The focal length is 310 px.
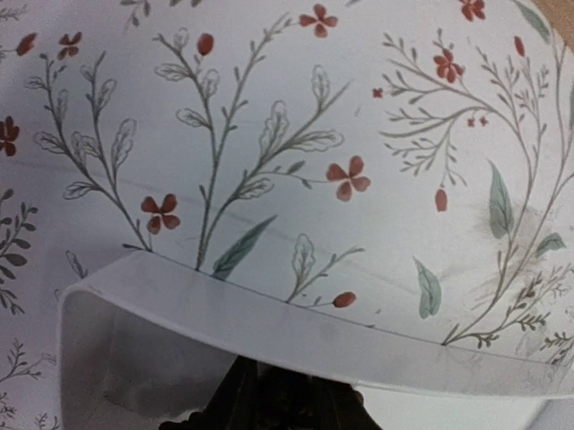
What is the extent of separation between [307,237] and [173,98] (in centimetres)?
6.3

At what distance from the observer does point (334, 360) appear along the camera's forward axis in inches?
3.08

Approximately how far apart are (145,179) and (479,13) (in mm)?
145

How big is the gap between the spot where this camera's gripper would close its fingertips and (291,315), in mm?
18

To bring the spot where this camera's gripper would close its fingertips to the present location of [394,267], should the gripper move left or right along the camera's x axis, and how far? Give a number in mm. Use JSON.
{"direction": "right", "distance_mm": 38}

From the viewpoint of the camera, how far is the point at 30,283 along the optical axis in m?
0.095

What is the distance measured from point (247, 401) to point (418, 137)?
3.80 inches

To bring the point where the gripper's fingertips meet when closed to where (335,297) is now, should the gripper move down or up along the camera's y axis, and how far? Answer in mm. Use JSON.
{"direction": "up", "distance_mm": 22}

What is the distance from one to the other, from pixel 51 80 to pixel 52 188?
42 mm

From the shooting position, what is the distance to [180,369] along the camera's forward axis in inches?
3.99

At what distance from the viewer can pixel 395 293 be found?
0.103 metres

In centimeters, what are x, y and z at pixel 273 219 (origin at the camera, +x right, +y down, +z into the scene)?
(-0.4, 0.3, 9.7)

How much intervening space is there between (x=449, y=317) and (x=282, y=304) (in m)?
0.069

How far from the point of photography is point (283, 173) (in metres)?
0.095

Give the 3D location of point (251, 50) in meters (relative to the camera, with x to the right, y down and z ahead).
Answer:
(-0.011, -0.052, 0.089)

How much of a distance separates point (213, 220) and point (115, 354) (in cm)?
7.0

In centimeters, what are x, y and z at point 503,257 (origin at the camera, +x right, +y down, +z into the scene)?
(9.2, 2.0, 10.5)

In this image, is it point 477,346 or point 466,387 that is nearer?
point 466,387

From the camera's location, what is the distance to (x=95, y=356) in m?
0.086

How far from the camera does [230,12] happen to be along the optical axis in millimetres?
87

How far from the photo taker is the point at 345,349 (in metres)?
0.086

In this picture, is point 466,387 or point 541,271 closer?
point 466,387

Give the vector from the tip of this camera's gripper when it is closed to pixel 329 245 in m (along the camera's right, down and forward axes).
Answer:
(0.014, -0.040, 0.006)

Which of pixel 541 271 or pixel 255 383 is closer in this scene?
pixel 255 383

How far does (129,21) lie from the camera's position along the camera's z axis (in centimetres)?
8.5
